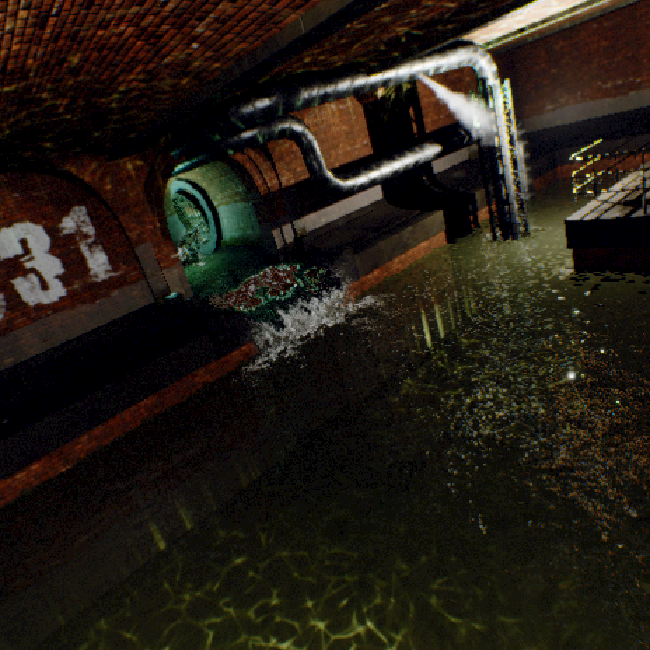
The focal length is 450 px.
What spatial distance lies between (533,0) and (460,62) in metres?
5.33

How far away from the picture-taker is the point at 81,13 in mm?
3140

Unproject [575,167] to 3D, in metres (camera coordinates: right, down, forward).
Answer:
(10.33, -6.66, 19.59)

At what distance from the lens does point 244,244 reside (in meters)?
17.0

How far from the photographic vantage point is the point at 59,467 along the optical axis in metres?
8.71

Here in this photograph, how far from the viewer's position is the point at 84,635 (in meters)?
9.18

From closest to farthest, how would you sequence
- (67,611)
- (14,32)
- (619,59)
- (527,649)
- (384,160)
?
(14,32) → (527,649) → (67,611) → (384,160) → (619,59)

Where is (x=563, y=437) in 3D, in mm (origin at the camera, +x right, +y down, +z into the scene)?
(5748, 2705, 11771)

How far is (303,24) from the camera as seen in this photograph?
13.2 feet

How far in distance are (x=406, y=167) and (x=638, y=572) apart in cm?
1080

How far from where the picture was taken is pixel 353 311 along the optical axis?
13.5 metres

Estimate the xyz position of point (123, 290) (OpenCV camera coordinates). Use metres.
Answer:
(-5.26, -0.91, 11.16)

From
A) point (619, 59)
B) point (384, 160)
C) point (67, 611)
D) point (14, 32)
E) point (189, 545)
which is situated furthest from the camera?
point (619, 59)

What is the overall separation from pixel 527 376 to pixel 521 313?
2.12 metres

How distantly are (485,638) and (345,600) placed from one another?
261 centimetres

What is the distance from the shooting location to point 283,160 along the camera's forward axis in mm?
13424

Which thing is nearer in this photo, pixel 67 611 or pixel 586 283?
pixel 67 611

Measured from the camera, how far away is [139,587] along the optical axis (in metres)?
9.90

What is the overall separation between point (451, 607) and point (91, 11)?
10.4 m

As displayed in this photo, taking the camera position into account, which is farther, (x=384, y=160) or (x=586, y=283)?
(x=384, y=160)

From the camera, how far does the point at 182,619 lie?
950 centimetres

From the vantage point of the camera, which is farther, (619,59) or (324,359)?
(619,59)

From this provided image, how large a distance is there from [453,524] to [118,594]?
298 inches
